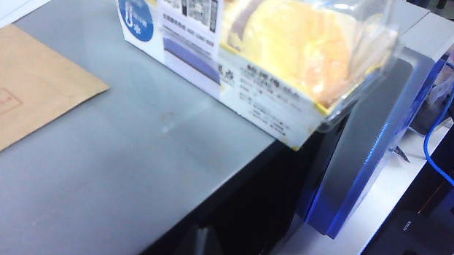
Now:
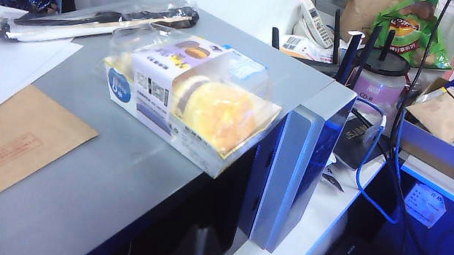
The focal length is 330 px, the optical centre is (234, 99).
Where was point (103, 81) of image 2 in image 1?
[113, 15]
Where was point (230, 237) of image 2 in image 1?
[287, 224]
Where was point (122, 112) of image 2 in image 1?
[142, 57]
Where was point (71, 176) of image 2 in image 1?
[67, 153]
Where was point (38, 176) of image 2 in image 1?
[12, 154]
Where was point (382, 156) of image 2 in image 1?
[449, 119]
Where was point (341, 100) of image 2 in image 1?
[448, 36]
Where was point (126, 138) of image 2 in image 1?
[151, 93]
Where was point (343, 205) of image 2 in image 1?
[411, 178]
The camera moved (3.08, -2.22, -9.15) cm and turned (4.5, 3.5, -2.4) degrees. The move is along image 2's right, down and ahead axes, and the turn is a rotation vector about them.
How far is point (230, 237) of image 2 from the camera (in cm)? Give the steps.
In image 1: (287, 224)
Lens distortion: small
Corrected for the turn = (287, 224) rotated by (-4.5, -3.5, 2.4) degrees = (262, 255)
Shift in x = 262 - 230 = 32 px
Pixels from centre = 262 - 234 = 28 px
Depth = (focal length * move right - pixels from centre * move ahead) / shift = (330 * 3.08 - 28 * (-9.15)) / 32 = (1016.4 - (-256.2)) / 32 = 1272.6 / 32 = 39.8 cm
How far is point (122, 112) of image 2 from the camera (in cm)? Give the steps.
In image 1: (142, 57)
Lens distortion: small
Corrected for the turn = (142, 57) rotated by (-4.5, -3.5, 2.4) degrees = (122, 78)
Shift in y = 78 - 112 = -34 px
Pixels from centre = 78 - 99 = -21 px
Depth = (focal length * move down - pixels from centre * move ahead) / shift = (330 * (-2.22) - (-21) * (-9.15)) / (-34) = (-732.6 - 192.15) / (-34) = -924.75 / (-34) = 27.2 cm
